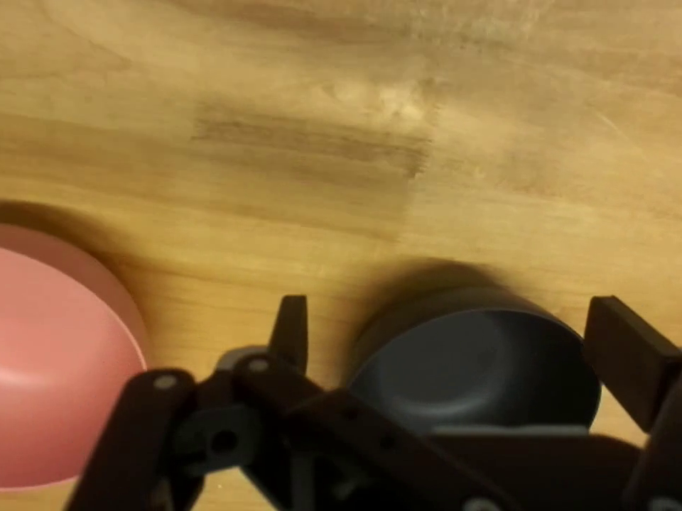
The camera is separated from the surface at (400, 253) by 0.33 m.
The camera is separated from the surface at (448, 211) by 0.32 m.
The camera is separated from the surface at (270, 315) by 0.35 m.
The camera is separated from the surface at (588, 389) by 0.33 m.
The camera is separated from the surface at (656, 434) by 0.09 m.
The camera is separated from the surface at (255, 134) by 0.29 m.
